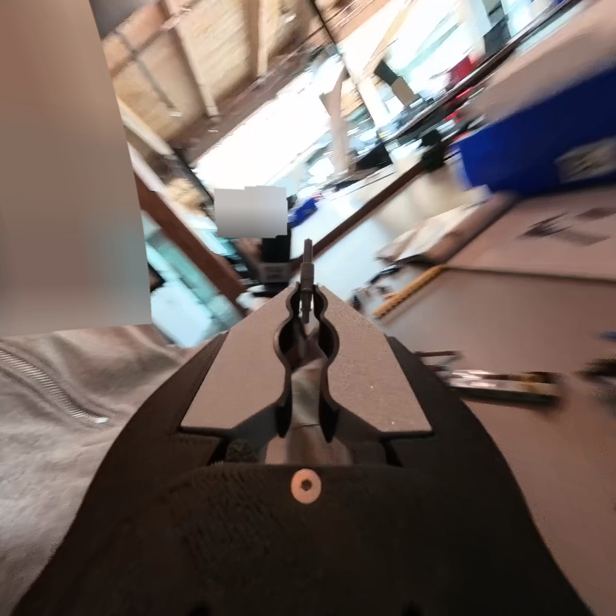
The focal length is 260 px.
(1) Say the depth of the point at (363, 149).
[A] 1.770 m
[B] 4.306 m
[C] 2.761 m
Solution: [C] 2.761 m
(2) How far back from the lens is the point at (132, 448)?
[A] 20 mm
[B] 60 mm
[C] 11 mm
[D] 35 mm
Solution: [B] 60 mm
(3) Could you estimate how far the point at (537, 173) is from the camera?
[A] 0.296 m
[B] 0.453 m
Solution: [A] 0.296 m
